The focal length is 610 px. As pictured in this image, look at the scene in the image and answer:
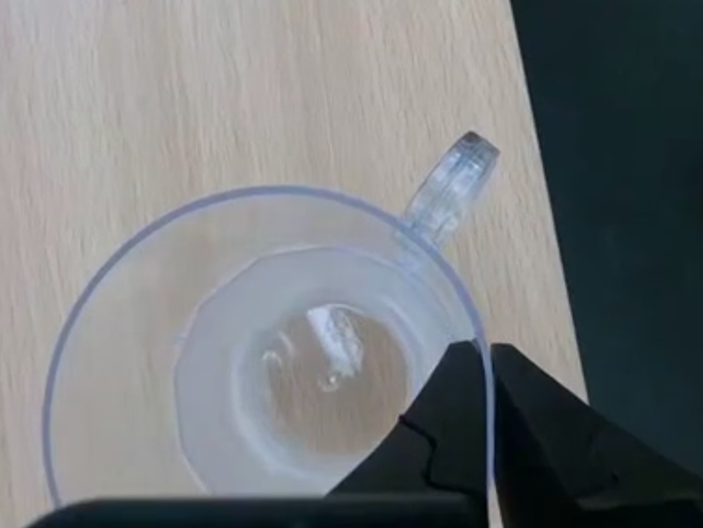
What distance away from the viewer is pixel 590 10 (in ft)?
1.07

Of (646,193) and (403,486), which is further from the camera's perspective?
(646,193)

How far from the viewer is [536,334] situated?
6.81 inches

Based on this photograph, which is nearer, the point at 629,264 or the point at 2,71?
the point at 2,71

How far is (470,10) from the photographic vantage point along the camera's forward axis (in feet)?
0.61

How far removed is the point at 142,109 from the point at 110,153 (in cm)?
1.6

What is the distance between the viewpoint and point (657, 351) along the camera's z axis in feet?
0.99

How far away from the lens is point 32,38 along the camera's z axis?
197 millimetres

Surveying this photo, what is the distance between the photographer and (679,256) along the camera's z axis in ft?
1.00

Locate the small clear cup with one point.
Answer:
(263, 362)

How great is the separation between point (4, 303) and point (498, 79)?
161 millimetres

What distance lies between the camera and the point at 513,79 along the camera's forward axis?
0.18 metres

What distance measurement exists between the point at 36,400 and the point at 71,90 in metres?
0.09

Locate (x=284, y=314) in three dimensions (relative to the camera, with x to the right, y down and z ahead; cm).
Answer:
(-1.9, 1.5, 18.3)

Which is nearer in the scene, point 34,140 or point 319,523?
point 319,523

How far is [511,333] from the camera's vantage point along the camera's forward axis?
174 mm

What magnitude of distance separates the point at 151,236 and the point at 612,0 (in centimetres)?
28.5

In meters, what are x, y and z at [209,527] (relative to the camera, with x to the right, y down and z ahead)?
(-0.008, 0.015, 0.036)
